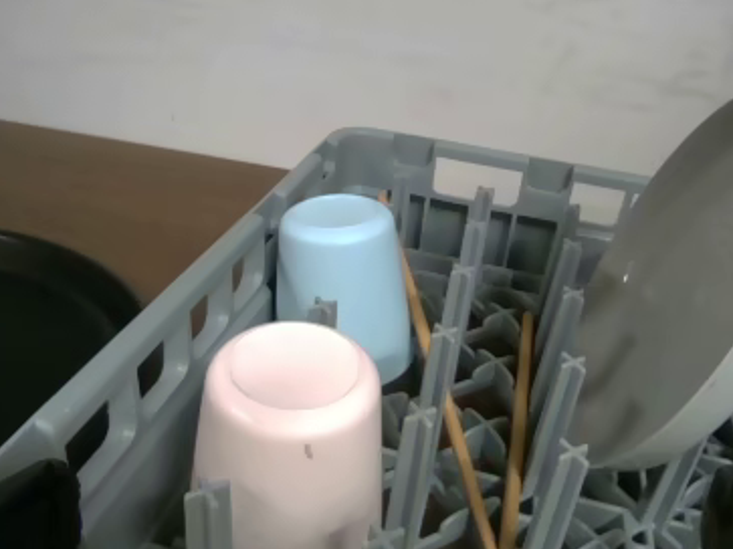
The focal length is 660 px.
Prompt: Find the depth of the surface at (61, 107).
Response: 682 mm.

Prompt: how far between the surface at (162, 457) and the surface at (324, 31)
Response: 432 mm.

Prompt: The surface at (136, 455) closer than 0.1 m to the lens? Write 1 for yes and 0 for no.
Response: 0

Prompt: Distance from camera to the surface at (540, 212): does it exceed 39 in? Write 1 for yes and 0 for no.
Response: 0

